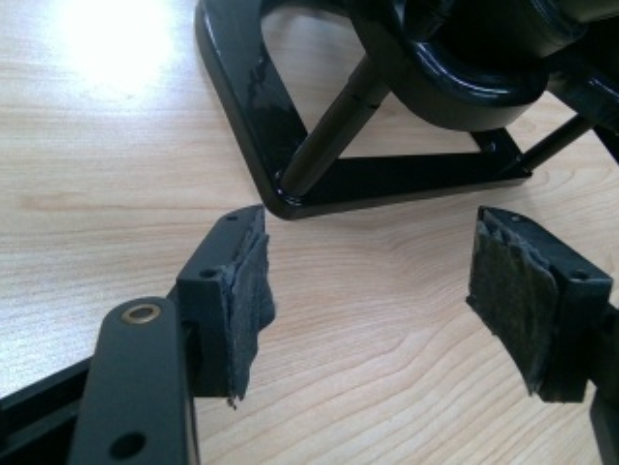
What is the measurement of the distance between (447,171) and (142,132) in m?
0.199

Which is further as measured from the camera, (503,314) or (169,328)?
(503,314)

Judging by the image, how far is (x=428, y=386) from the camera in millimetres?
204

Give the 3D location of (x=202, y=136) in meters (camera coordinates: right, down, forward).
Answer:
(-0.054, -0.048, 0.214)

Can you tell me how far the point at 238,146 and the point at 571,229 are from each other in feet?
1.031

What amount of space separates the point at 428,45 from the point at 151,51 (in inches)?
6.09

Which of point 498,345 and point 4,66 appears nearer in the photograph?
point 4,66

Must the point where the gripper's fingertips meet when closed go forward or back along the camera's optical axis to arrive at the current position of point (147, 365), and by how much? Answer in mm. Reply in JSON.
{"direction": "back", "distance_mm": 53}

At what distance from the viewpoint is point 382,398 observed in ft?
0.618

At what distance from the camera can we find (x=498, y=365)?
0.235 m

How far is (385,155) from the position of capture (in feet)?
0.931

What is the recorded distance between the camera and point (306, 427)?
0.543ft

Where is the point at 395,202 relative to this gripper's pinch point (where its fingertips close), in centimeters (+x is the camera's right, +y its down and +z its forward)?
(3.9, -2.1, 15.0)

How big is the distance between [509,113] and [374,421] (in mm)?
140

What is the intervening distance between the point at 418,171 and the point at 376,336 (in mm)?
121

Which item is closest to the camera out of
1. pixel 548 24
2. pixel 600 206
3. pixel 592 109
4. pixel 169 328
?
pixel 169 328

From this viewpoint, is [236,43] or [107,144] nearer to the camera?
[107,144]

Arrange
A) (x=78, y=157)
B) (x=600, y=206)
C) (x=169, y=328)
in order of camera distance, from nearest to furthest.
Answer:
(x=169, y=328), (x=78, y=157), (x=600, y=206)

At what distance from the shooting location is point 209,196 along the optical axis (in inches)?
7.81

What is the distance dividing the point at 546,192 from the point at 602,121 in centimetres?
14.4

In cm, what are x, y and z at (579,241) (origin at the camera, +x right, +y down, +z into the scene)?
(24.3, 0.8, 36.5)

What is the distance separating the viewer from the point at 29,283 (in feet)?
0.478

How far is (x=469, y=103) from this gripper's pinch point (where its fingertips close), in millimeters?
76

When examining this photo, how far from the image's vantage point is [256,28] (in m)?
0.264

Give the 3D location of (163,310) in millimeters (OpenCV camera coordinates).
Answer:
(-24, 13, 71)

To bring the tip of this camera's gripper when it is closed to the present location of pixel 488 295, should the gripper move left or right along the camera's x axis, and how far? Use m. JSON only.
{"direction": "right", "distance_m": 0.027}

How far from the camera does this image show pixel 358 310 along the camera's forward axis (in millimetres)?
207
